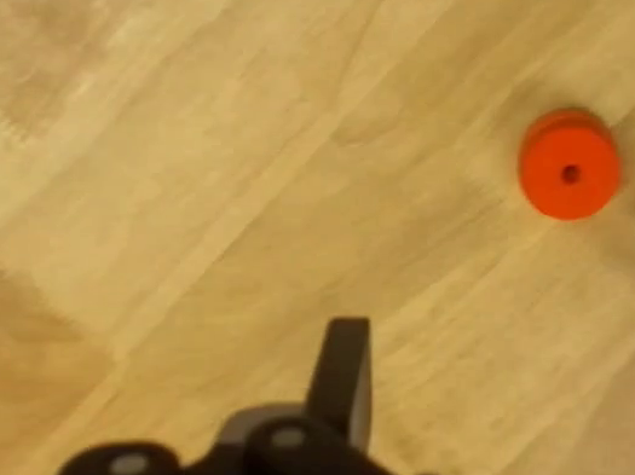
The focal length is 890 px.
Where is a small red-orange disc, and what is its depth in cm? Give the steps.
Location: (567, 161)
Edge pixels: (569, 109), (569, 219)
Span in pixels = 219 - 109 = 110 px
True span ≈ 4.1 cm
Distance = focal length · true span / span in pixels = 890 · 4.1 / 110 = 33.2 cm
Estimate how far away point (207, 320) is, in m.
0.358
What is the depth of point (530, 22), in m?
0.326
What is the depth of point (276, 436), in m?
0.114
